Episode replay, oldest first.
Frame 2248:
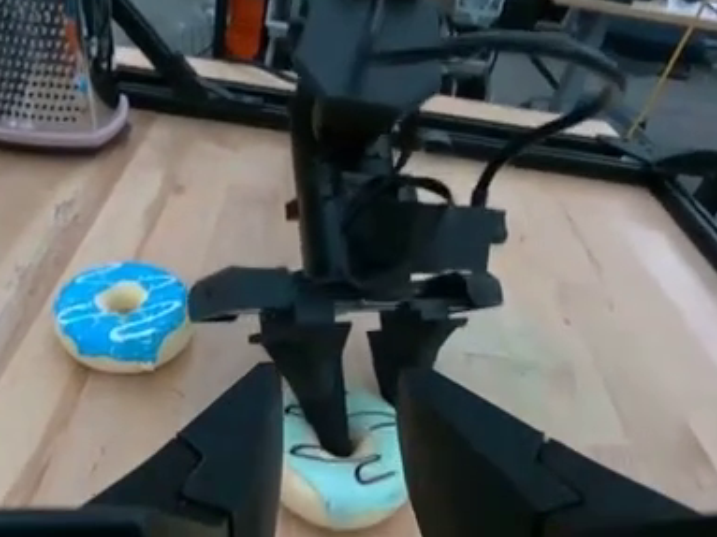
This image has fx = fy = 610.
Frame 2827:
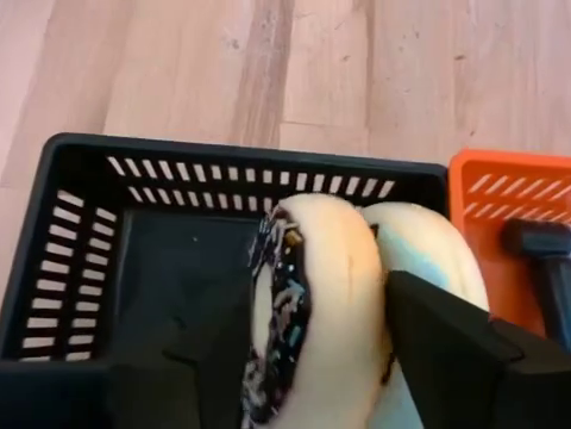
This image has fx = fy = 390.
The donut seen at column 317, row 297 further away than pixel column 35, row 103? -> no
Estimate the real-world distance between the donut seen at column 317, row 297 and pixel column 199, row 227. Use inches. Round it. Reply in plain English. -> Close to 4 inches.
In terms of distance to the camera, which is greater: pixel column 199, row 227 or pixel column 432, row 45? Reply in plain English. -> Pixel column 432, row 45 is farther.
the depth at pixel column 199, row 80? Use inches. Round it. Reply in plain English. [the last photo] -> It's roughly 8 inches from the lens.
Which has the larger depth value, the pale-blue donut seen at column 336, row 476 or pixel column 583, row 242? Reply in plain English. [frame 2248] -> Pixel column 583, row 242 is the farther one.
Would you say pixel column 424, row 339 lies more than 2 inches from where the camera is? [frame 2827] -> yes
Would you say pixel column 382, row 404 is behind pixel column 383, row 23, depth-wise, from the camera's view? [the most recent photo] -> no
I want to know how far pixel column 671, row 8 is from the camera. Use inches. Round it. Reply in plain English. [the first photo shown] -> 77 inches from the camera.
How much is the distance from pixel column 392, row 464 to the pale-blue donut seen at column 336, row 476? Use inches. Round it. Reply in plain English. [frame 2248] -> Just about 1 inch.
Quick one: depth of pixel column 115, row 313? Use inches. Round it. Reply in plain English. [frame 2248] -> 13 inches from the camera.
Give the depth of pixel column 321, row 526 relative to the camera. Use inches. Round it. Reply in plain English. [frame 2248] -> Depth: 11 inches.
